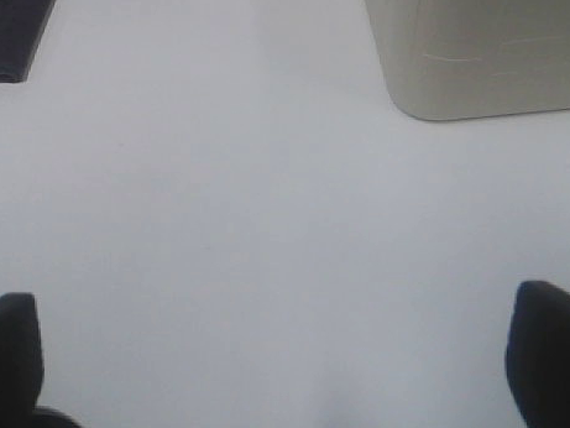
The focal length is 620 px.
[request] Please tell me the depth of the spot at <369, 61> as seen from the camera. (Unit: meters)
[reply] 0.452 m
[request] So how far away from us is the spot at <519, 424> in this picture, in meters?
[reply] 0.323 m
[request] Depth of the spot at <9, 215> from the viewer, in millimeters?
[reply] 379 mm
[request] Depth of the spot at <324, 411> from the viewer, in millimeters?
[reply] 324 mm
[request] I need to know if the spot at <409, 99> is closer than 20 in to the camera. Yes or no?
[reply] Yes
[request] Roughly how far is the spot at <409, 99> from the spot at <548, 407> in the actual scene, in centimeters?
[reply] 31.8 cm
